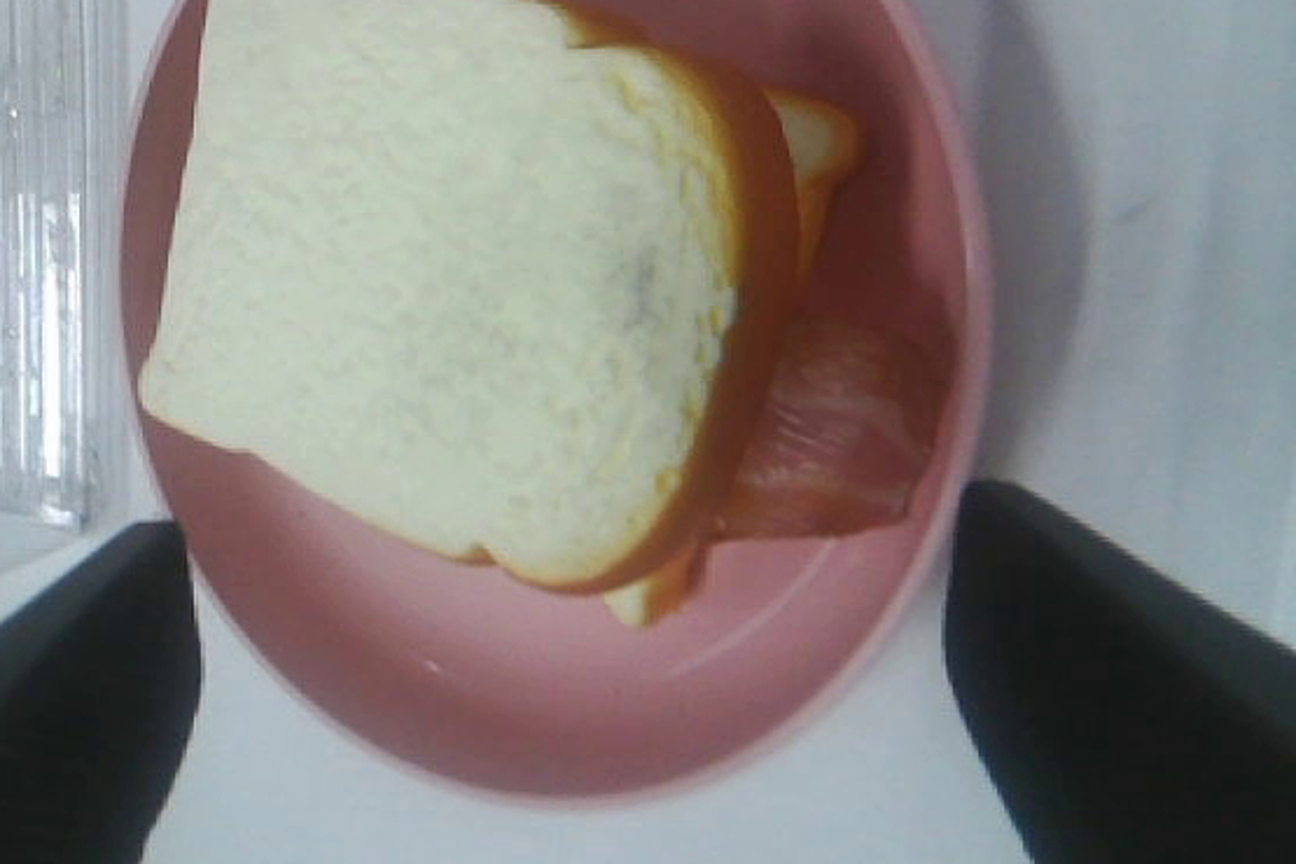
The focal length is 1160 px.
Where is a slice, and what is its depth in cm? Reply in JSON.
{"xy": [484, 283], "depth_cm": 20.0}
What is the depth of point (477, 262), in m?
0.201
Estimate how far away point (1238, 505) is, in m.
0.197
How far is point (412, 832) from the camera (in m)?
0.291
